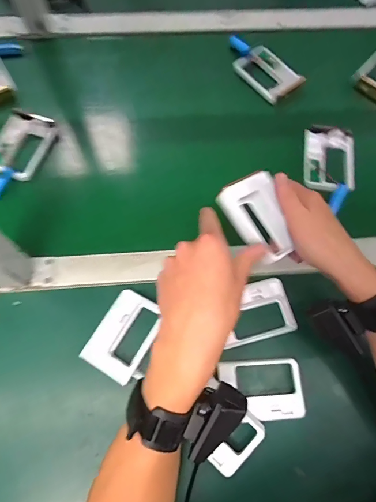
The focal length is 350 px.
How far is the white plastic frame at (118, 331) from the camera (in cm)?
40.3
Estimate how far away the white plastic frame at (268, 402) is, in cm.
39.5
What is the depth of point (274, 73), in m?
0.56
